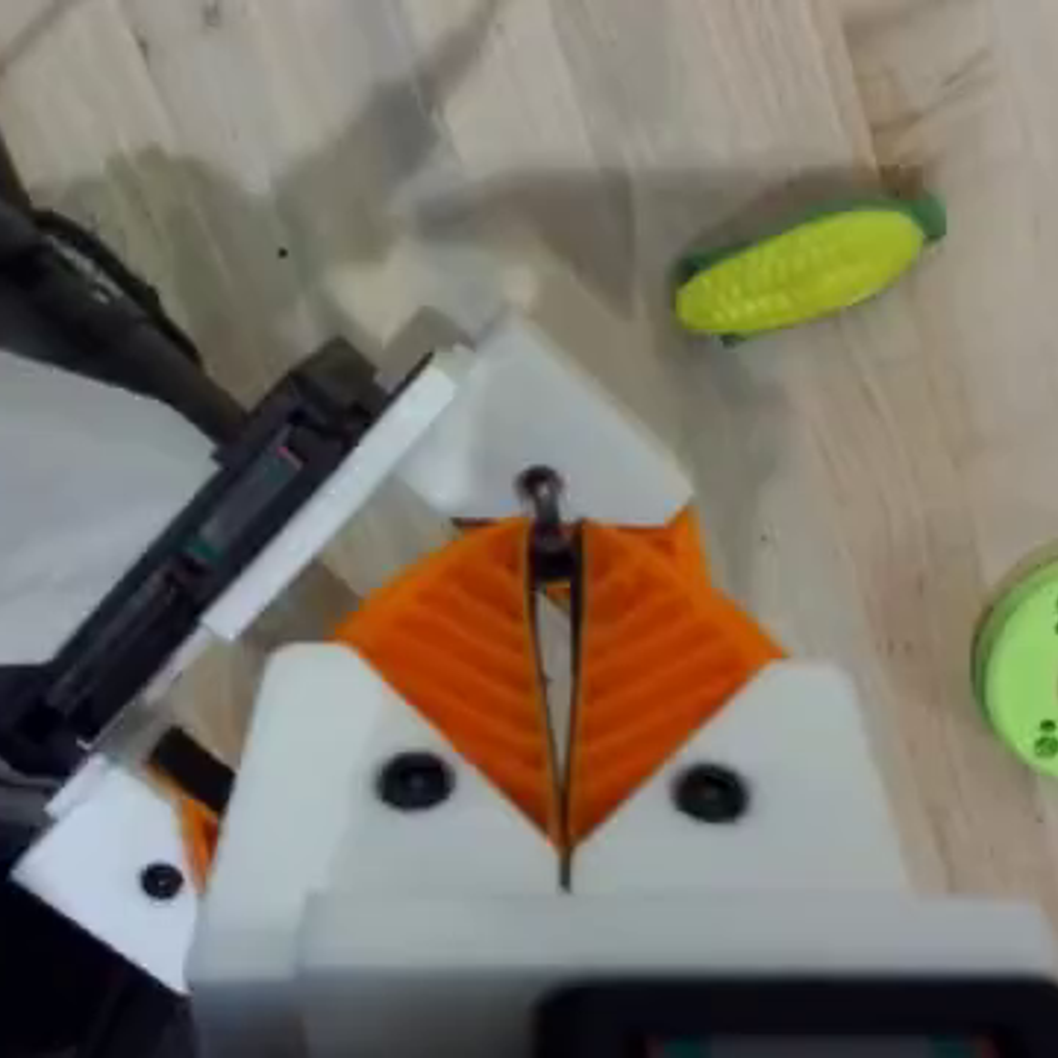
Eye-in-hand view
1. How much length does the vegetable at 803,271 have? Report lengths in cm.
The longest measurement of the vegetable at 803,271 is around 9.5 centimetres.
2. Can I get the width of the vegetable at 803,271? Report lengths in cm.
Width-wise, the vegetable at 803,271 comes in at 3.5 centimetres.
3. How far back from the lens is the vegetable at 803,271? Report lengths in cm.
In camera coordinates, the vegetable at 803,271 has a depth of 35.6 centimetres.
